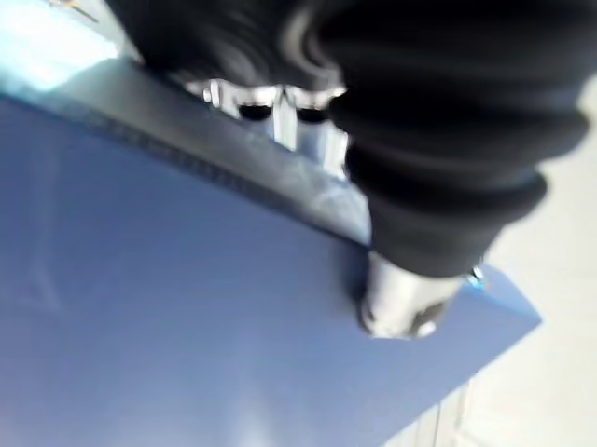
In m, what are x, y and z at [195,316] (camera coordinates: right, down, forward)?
(-0.035, 0.027, 0.090)

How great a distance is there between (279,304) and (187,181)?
1.96 inches

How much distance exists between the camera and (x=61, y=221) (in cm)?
6.9

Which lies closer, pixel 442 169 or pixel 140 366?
pixel 442 169

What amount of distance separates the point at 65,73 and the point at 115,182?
0.03 m

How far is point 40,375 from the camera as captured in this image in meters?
0.09

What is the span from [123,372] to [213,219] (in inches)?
2.74

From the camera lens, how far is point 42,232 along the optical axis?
68mm

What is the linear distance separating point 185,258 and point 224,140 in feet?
0.12

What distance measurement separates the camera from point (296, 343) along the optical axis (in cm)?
10.8

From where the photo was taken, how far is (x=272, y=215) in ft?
0.26

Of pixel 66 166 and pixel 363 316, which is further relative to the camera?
pixel 363 316

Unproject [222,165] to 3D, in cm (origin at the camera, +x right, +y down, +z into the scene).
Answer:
(-2.2, -1.7, 7.5)

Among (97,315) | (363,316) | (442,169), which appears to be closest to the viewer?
(442,169)

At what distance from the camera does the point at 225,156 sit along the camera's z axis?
0.254ft

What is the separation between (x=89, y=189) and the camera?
0.07 meters

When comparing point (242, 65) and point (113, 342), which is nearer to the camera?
point (242, 65)

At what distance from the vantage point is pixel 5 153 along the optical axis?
0.185 feet

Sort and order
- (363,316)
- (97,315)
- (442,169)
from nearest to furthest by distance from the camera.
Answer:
(442,169) → (97,315) → (363,316)

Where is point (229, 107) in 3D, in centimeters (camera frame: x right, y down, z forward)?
(-5.1, -8.3, 19.1)

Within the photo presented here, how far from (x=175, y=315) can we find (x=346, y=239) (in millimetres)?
58

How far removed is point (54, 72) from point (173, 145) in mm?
28

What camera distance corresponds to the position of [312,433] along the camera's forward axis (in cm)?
13.9
